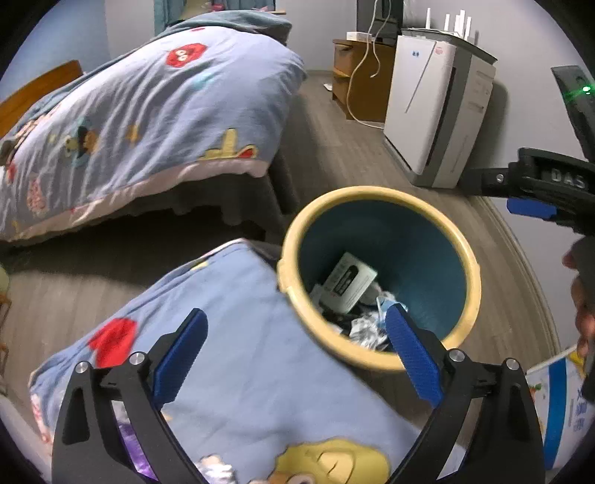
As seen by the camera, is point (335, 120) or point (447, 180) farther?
point (335, 120)

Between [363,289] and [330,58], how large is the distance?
282.9 centimetres

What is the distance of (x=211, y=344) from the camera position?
0.712 ft

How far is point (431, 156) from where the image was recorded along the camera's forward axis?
2.193 feet

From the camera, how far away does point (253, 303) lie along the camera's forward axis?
0.24m

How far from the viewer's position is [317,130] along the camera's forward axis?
1.06m

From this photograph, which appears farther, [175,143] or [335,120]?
[335,120]

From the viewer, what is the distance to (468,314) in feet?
0.66

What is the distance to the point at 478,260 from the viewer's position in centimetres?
56.1

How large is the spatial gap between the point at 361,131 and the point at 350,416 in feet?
3.98

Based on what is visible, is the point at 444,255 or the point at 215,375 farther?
the point at 444,255

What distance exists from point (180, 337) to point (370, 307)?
1.349ft

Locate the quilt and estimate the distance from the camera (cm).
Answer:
(238,372), 20.0 cm

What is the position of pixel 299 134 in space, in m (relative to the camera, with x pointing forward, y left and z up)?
(1.022, -0.010, 0.540)

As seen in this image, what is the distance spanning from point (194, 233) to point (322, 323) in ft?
1.76

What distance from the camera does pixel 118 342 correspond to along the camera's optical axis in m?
0.20

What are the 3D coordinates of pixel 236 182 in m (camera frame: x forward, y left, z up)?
(0.413, 0.116, 0.119)

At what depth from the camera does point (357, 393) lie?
18.5 centimetres
